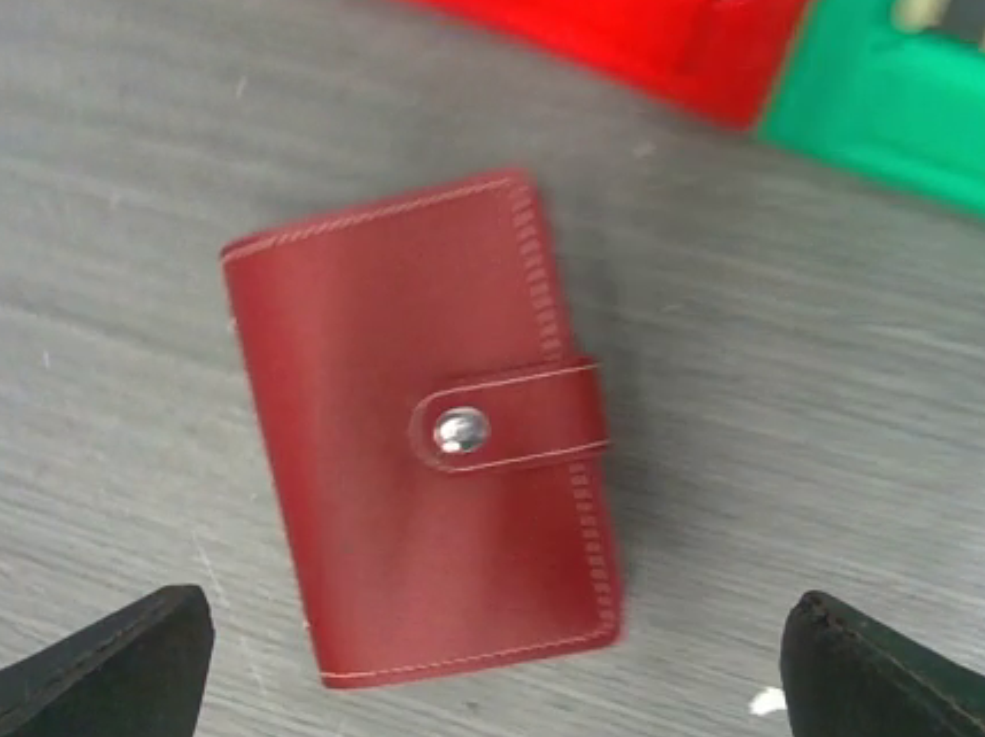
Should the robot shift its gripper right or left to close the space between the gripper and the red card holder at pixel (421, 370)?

left

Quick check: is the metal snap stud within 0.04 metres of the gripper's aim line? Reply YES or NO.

YES

